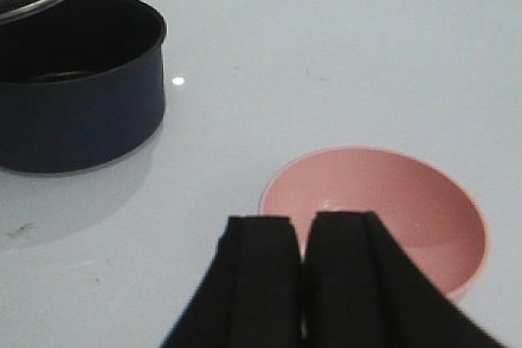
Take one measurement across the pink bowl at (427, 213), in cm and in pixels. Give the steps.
Physical size ≈ 13.1 cm
Edges: (273, 179), (487, 244)
Size in the image = √((487 − 273)² + (244 − 179)²) = 224 px
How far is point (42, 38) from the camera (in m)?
0.538
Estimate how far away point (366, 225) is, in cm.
10.4
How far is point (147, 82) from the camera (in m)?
0.458
